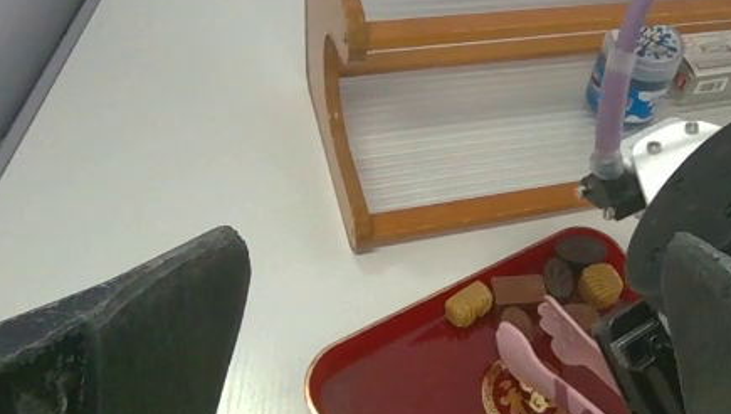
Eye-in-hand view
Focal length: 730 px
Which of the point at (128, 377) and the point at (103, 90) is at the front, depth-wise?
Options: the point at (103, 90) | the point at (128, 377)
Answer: the point at (128, 377)
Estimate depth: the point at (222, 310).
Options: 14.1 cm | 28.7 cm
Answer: 14.1 cm
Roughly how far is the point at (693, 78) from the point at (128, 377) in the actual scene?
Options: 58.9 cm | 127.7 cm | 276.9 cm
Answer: 58.9 cm
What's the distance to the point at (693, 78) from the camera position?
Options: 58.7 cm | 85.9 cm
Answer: 58.7 cm
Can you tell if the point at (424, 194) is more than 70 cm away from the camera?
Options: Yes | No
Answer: No
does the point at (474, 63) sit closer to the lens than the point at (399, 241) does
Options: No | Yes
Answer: No
